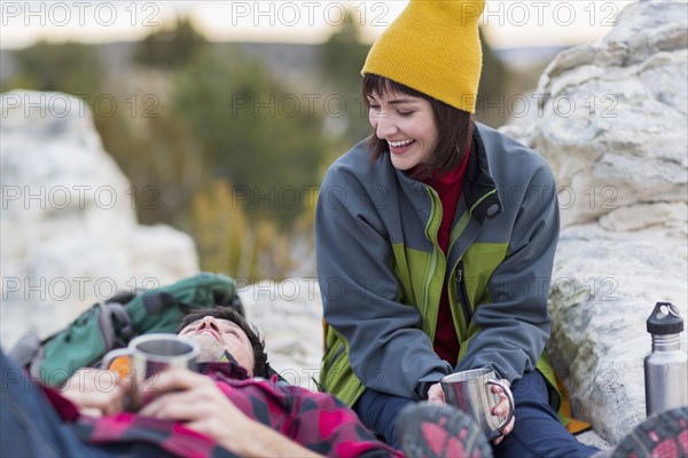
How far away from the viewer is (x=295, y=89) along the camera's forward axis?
30234 mm

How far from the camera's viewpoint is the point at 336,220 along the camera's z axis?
339 centimetres

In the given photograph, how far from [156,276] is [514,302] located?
4.91 m

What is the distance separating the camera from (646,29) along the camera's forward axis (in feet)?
15.0

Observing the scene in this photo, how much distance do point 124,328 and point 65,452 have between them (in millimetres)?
2309

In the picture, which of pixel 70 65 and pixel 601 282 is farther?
pixel 70 65

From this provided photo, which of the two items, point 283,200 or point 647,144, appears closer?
point 647,144

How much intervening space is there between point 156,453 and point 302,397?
0.64 metres

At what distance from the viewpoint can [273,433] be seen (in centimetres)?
241

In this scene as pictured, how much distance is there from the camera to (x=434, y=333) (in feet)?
11.4

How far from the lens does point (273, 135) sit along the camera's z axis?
70.2ft

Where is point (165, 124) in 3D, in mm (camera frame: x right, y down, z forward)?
(-3839, -2259, 20750)

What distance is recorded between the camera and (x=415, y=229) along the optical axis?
3.39m

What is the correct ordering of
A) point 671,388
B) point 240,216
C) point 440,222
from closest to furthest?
1. point 671,388
2. point 440,222
3. point 240,216

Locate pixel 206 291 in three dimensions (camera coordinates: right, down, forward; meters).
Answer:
(-0.64, 0.29, 4.49)

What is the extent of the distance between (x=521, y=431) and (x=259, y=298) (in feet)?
8.24

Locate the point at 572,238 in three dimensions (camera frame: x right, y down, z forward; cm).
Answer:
(105, 4, 442)

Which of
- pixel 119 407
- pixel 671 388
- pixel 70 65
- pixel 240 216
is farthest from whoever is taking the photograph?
pixel 70 65

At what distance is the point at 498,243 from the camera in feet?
11.0

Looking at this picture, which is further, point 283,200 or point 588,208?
point 283,200

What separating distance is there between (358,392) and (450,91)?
1085mm

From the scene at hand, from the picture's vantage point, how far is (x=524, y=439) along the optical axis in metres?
2.94

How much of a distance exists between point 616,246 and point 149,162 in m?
16.6
